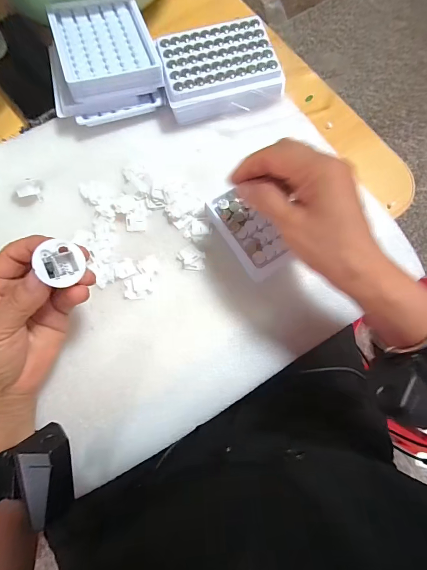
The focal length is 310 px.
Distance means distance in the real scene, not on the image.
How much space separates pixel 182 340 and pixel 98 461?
13.2 centimetres

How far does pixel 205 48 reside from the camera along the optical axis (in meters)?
0.343

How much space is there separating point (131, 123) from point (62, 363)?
27.7cm

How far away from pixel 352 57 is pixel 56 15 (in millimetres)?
1483

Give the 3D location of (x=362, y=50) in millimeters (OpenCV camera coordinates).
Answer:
(670, -1057, 1384)

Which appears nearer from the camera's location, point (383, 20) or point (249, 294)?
point (249, 294)

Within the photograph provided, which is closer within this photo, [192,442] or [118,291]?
[118,291]

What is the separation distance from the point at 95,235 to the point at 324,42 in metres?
1.600

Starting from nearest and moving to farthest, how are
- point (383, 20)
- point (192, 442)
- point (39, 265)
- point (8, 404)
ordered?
point (39, 265) < point (8, 404) < point (192, 442) < point (383, 20)

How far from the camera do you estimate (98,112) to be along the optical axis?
34.4 centimetres

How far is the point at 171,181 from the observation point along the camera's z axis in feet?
1.094

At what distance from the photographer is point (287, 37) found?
4.377 ft

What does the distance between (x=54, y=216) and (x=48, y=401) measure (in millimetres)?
189

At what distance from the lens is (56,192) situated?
336 mm

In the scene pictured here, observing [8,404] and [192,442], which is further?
[192,442]

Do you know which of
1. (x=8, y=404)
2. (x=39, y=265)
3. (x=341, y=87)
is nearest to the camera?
(x=39, y=265)

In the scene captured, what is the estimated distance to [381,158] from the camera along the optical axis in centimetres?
35.2

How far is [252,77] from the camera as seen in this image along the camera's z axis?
0.335 metres

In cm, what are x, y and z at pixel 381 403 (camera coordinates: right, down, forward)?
(11.2, 7.9, 20.6)

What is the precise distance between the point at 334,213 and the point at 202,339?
16.7 cm

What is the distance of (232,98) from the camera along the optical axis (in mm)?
339

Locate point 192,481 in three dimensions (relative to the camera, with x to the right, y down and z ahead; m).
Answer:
(-0.025, 0.231, 0.363)

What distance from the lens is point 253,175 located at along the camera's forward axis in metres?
0.226
